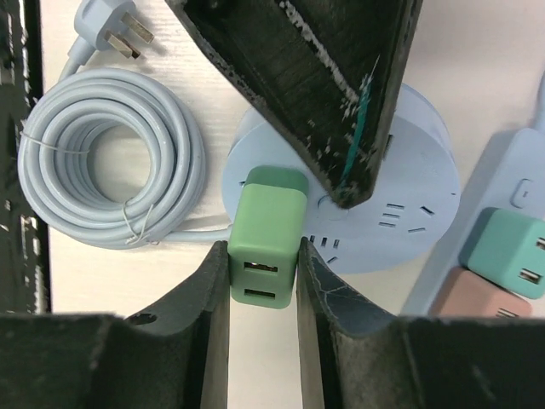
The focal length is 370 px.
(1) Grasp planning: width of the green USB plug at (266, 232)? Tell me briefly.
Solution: To grasp the green USB plug at (266, 232), the gripper must open about 2.4 centimetres.
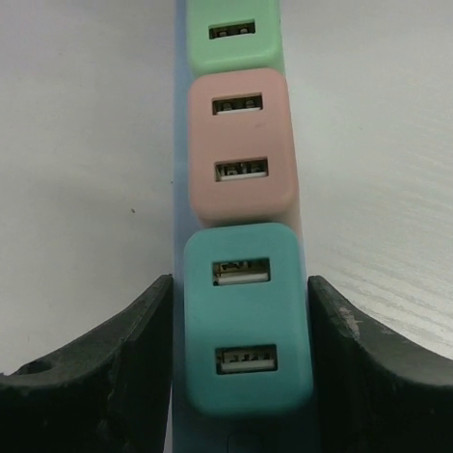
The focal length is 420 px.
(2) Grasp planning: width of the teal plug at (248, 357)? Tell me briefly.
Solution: To grasp the teal plug at (248, 357), the gripper must open about 2.7 centimetres.
